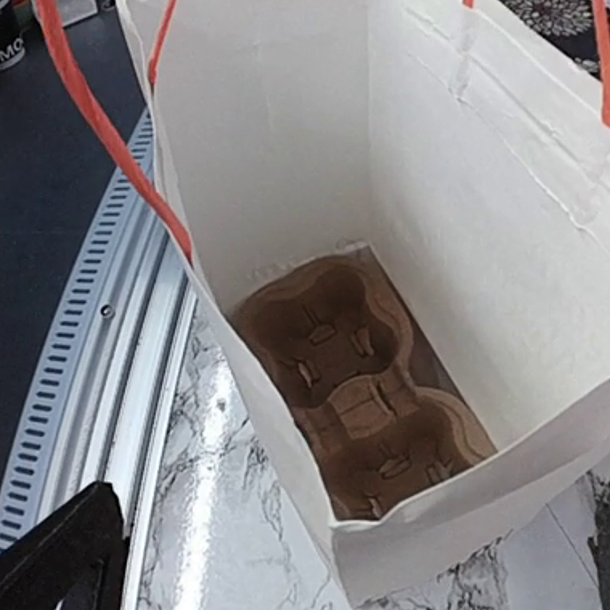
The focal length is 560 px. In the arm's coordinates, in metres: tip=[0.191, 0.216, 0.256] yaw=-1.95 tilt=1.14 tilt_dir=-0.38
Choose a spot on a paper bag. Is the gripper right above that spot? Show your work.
Paper bag: at (339, 108)
Where the gripper would land: (362, 592)
Gap right in the picture: about -0.008 m
Gap up in the picture: about 0.212 m
Picture right, in the arm's axes = (cos(yaw), sin(yaw)) = (cos(-1.95), sin(-1.95)) = (-0.370, -0.929)
Picture up, in the arm's axes = (-sin(yaw), cos(yaw)) = (0.929, -0.370)
Move = gap right * picture right + gap up * picture up = -0.008 * (-0.370, -0.929) + 0.212 * (0.929, -0.370) = (0.200, -0.071) m
Goal = tip + move = (0.191, 0.216) + (0.200, -0.071) = (0.391, 0.145) m
Distance to move = sqrt(0.200^2 + (-0.071)^2) = 0.212 m
Lined up (within 0.02 m)? 0.212 >= 0.02, so no
